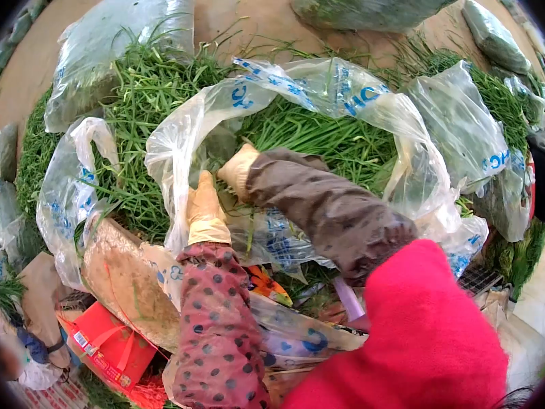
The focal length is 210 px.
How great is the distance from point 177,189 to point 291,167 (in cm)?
16.5

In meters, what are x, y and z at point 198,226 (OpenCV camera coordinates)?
(-0.099, 0.029, 0.266)

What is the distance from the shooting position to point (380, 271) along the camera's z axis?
185 mm

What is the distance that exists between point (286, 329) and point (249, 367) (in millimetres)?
112

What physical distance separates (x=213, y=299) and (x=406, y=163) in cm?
48.0

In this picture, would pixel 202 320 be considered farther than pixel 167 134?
No

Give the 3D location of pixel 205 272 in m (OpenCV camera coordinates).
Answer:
(-0.080, 0.081, 0.231)

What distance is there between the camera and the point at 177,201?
256 mm

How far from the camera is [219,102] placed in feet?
1.304

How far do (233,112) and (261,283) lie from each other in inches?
14.20

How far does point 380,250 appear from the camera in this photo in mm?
196

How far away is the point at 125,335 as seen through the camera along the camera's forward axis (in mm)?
456

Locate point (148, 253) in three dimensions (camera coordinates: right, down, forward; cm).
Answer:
(-24.5, 9.7, 35.1)

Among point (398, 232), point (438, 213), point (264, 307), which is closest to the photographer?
point (398, 232)

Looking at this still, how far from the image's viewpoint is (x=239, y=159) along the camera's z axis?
38.6 cm

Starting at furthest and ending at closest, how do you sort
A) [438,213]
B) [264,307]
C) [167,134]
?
[438,213] → [264,307] → [167,134]

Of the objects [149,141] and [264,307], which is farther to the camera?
[264,307]

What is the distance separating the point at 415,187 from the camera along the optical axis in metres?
0.393

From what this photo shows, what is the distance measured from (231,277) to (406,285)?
0.197m

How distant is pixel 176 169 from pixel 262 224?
0.225 metres

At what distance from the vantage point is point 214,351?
18.2cm

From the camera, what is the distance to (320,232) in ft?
0.850
